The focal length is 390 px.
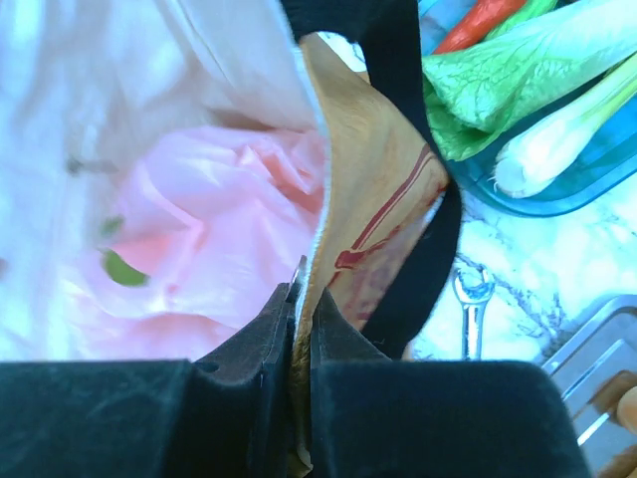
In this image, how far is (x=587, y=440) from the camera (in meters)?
0.407

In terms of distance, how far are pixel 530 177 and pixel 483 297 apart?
15.9 cm

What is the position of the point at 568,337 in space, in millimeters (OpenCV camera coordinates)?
(270, 105, 422)

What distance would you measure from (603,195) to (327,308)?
454 mm

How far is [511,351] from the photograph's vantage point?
42.3 cm

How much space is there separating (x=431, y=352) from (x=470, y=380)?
42.2 centimetres

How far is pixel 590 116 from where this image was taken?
0.366 m

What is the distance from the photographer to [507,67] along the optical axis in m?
0.315

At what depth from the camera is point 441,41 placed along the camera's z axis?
45.3 cm

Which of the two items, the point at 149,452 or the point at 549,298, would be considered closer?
the point at 149,452

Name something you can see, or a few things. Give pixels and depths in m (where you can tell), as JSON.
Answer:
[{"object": "wrench", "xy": [470, 299], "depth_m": 0.428}, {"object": "pink bag", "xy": [219, 229]}, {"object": "rim fabric", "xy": [373, 189]}]

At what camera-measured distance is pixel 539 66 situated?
0.323 meters

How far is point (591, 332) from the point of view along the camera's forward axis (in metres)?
0.407

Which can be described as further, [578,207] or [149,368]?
[578,207]

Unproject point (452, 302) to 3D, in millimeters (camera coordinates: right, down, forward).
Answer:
(144, 67, 430)

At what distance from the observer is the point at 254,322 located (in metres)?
0.103

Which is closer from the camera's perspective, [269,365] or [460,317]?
[269,365]

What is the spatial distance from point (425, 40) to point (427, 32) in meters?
0.010
